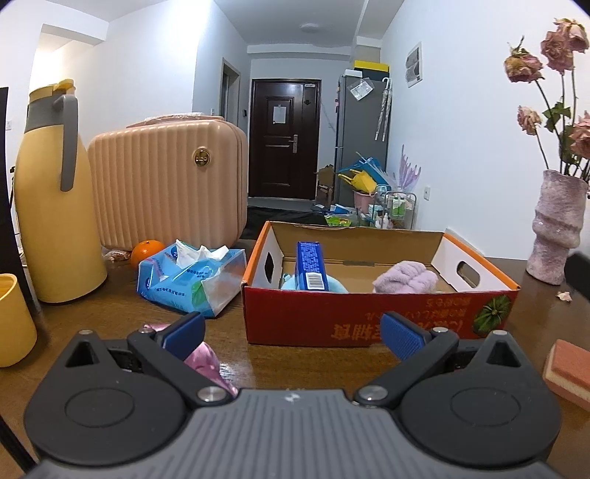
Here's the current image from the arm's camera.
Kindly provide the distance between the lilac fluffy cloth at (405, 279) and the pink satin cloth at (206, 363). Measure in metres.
0.24 m.

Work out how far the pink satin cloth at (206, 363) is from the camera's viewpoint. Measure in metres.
0.19 m.

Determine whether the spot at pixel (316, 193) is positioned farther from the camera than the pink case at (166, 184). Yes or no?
Yes.

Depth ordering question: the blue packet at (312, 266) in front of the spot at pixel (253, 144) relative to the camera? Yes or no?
Yes.

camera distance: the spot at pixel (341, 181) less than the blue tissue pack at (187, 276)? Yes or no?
No.

